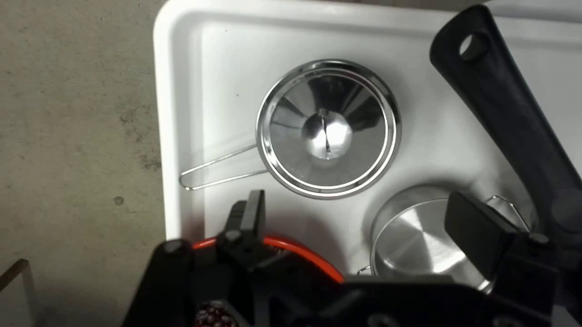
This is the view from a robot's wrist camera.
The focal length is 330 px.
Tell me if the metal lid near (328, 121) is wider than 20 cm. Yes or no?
no
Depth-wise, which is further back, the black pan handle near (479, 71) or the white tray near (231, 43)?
the white tray
